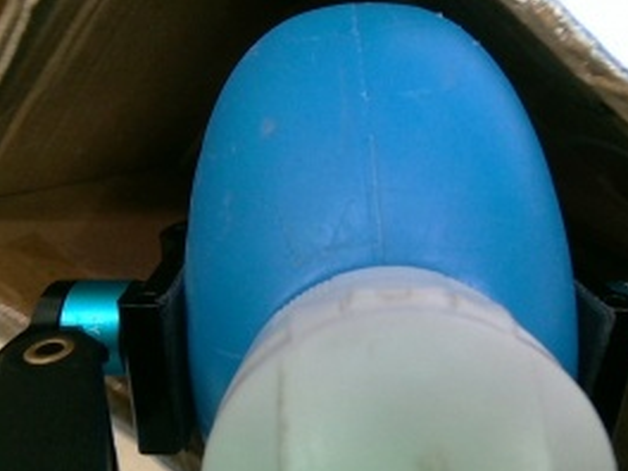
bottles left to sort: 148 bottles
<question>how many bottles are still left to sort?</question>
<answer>there are 148 bottles left to sort.</answer>
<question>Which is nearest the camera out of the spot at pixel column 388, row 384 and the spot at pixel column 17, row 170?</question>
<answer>the spot at pixel column 388, row 384</answer>
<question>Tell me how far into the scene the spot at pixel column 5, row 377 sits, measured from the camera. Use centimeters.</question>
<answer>6.6 centimeters</answer>
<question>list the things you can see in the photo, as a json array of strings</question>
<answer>["blue bottle", "whitish cap", "black gripper jaws", "cardboard box"]</answer>
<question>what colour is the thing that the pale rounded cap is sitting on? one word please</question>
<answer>blue</answer>
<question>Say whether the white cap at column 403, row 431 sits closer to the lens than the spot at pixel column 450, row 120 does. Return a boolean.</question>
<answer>true</answer>
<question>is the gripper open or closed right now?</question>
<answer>it's partly open, with its jaws on either side of the blue bottle.</answer>
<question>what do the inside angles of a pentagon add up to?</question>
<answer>the inside angles of a pentagon add up to 540 degrees.</answer>
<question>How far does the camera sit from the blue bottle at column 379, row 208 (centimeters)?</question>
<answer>7.5 centimeters</answer>
